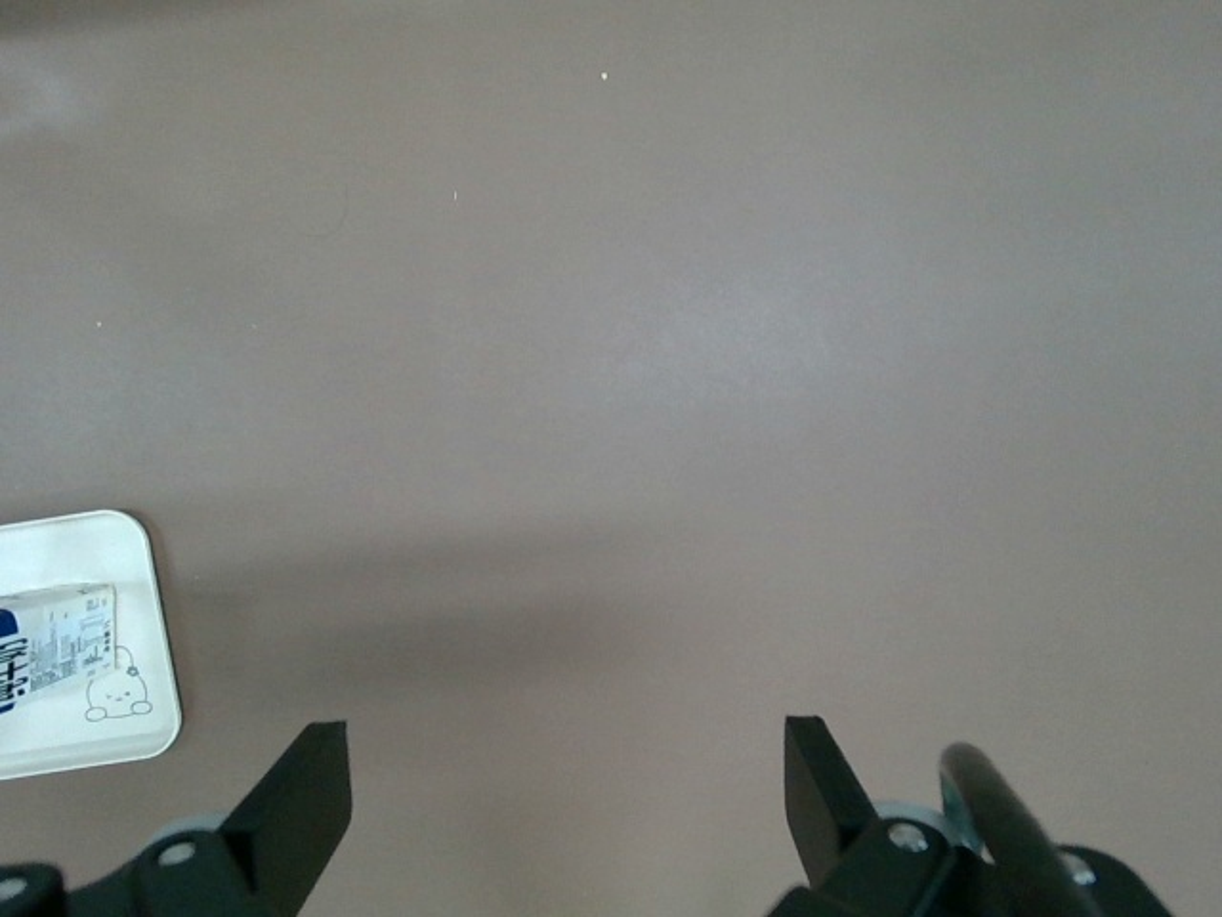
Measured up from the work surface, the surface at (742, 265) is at 0 inches.
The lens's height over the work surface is 24 inches.
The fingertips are 18 inches off the work surface.
